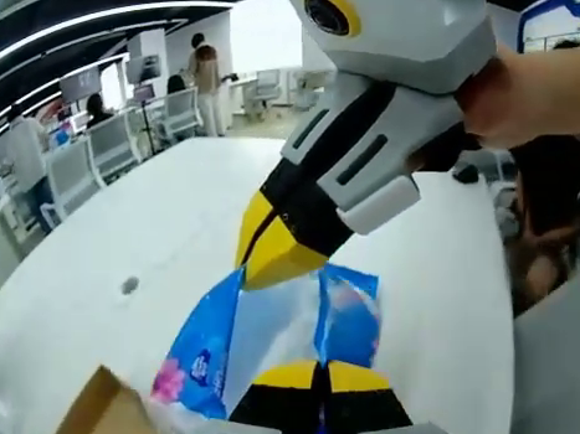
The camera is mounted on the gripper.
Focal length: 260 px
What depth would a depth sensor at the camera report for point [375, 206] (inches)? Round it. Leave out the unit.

4

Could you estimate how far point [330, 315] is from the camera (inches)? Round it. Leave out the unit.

5

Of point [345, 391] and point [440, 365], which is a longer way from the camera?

point [440, 365]

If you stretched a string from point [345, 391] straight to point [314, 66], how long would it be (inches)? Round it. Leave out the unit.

206

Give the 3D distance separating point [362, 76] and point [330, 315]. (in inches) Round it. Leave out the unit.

5

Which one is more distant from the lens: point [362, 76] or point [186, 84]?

point [186, 84]

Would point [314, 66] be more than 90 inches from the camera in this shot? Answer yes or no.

Yes.

